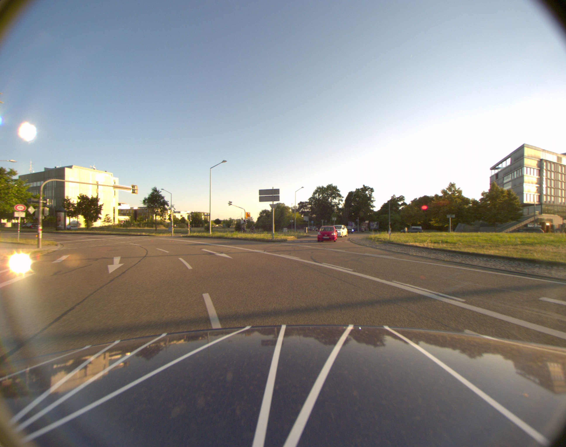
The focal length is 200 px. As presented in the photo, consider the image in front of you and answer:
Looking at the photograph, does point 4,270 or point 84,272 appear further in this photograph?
point 4,270

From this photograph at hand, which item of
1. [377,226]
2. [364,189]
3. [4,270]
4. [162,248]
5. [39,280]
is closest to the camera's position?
[39,280]

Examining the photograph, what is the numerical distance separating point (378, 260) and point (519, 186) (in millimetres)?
95598

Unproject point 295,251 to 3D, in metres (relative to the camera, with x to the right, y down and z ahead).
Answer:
(0.65, 1.54, 11.82)

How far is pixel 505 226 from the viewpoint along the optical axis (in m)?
64.0

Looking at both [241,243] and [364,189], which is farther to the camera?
[364,189]

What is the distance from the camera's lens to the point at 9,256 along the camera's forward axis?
10.8 metres

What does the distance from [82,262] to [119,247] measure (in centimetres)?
688

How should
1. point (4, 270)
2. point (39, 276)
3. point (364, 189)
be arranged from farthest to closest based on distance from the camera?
point (364, 189) > point (4, 270) > point (39, 276)

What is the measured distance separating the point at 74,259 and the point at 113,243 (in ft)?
34.3

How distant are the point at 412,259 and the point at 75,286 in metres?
12.1

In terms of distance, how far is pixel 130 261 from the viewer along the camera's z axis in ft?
31.8

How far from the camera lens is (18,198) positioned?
75.4 ft

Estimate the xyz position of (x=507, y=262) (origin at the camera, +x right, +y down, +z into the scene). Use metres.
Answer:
(8.46, 1.38, 7.53)

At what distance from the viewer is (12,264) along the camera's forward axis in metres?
9.44

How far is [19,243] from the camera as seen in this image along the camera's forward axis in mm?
17827

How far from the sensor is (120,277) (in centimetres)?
669

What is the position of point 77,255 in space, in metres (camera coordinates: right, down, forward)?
(-12.62, 1.81, 12.12)

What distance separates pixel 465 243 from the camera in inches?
497

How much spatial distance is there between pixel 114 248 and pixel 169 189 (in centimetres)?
3688

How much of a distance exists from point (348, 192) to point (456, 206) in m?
32.5

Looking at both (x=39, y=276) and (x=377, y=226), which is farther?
(x=377, y=226)

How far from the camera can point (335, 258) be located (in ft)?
30.3
